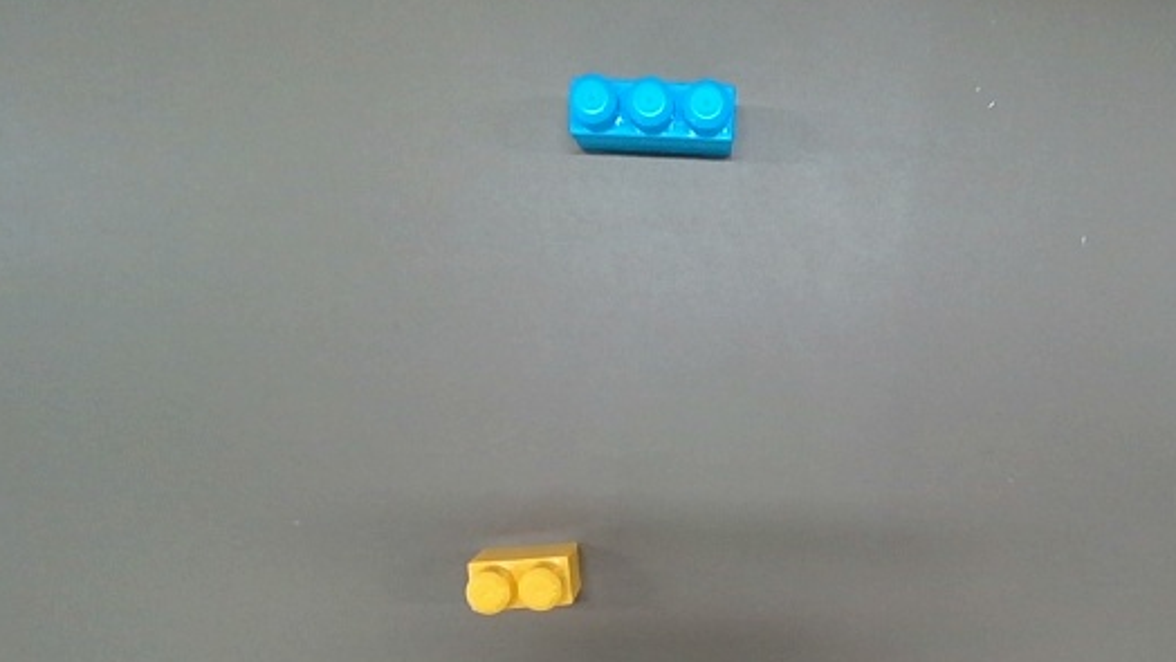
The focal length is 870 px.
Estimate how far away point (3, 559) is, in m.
0.562
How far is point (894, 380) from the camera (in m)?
0.555
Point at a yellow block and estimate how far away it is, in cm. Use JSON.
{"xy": [539, 575], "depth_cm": 52.5}
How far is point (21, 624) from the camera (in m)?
0.568
